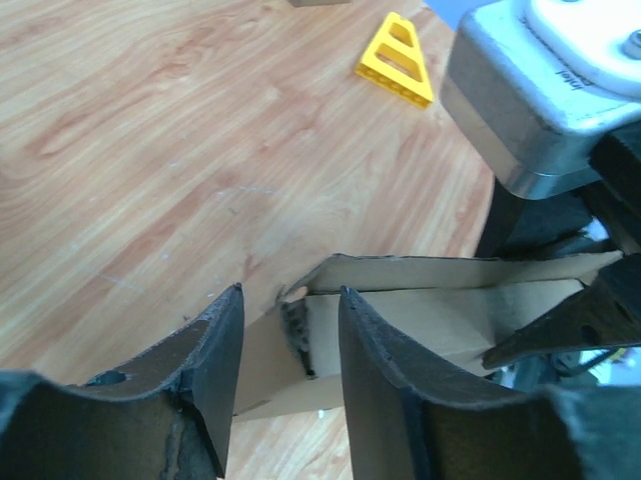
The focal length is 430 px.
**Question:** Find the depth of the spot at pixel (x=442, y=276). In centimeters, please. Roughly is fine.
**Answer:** around 19 centimeters

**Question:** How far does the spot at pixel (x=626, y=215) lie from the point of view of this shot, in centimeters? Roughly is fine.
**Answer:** around 13 centimeters

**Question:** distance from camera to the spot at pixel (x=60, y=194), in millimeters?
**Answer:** around 271 millimeters

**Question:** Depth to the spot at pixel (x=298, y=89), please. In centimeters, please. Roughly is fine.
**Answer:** around 42 centimeters

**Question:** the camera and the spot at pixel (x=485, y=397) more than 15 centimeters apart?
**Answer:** no

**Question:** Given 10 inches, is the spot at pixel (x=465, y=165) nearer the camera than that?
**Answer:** no

